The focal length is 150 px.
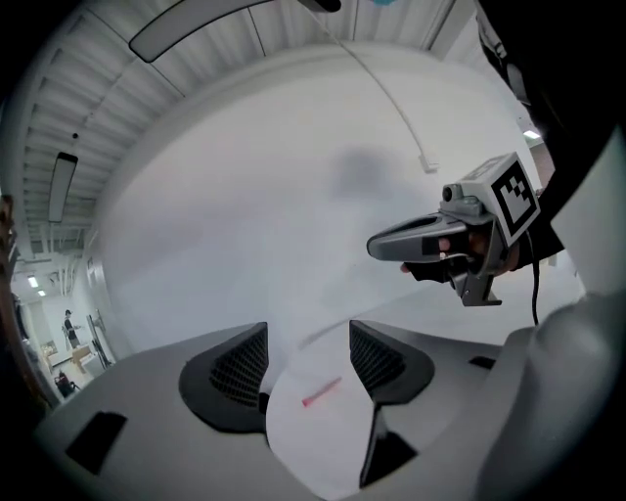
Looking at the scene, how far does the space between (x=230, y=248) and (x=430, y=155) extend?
1.07 m

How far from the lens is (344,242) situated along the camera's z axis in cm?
61.3

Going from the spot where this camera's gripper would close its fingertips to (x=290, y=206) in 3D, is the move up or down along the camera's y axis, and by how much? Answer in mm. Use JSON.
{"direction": "up", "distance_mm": 239}

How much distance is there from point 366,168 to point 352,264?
0.43 meters

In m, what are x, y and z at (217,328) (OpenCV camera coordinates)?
(-0.521, 0.437, 0.686)

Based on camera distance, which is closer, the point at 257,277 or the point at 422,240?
the point at 422,240

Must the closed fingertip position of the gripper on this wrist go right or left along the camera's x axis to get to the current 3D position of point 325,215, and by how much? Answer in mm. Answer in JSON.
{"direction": "right", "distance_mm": 50}

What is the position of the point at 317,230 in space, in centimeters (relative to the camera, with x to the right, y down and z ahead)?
(2.6, -8.3, 61.7)

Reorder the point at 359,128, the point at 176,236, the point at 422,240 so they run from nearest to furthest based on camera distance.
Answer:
the point at 422,240, the point at 359,128, the point at 176,236

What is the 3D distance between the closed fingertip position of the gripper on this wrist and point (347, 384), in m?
0.37

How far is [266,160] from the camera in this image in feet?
1.99

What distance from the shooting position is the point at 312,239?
621mm

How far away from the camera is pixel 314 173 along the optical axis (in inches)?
23.58

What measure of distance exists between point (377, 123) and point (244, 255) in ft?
2.98

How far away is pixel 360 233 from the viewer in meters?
0.61

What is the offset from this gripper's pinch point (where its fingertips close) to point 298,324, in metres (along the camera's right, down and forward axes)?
(-0.066, 0.295, 0.537)

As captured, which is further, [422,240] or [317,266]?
[317,266]

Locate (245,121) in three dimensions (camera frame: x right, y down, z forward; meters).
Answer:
(-0.349, -0.677, 0.594)

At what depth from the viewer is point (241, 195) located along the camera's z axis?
2.054 feet

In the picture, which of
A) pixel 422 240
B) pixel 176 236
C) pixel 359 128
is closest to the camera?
pixel 422 240

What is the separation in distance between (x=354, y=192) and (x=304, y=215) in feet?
0.78

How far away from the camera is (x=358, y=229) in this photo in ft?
1.99

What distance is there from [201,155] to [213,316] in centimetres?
89.9

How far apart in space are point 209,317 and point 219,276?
268mm

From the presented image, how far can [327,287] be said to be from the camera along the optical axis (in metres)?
0.63

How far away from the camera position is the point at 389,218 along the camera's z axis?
0.59 metres
